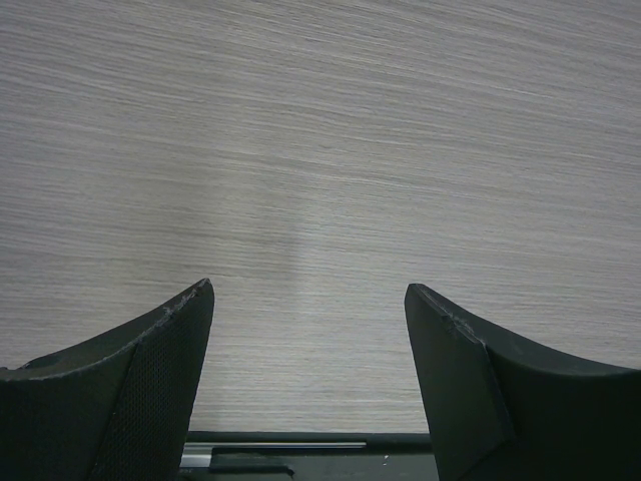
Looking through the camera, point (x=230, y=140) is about 321 mm away.
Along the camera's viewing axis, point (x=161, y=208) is 311 mm out.
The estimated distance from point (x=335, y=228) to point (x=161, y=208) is 142 mm.
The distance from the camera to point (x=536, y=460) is 68 mm.
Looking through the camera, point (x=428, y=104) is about 355 mm away.
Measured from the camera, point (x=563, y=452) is 61 mm away.
